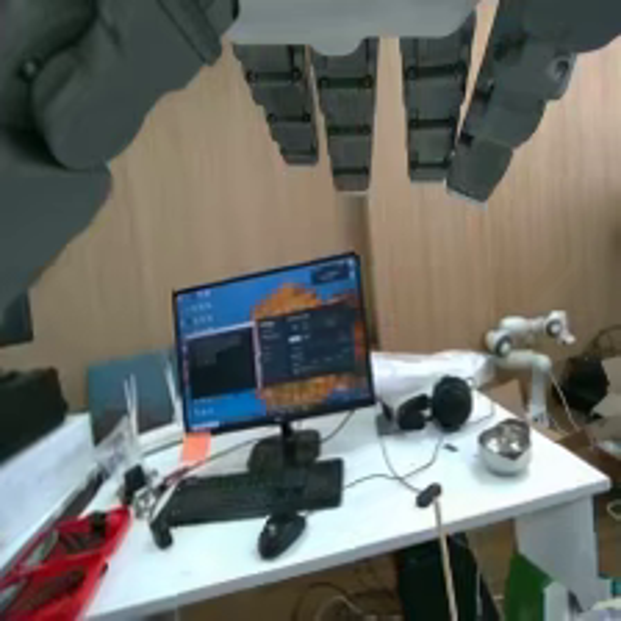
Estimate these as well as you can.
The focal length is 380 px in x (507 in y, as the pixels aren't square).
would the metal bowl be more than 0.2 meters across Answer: No
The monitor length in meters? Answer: About 0.539 meters
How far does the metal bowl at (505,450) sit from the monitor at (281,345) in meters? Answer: About 0.590 meters
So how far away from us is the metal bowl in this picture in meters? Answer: About 0.807 meters
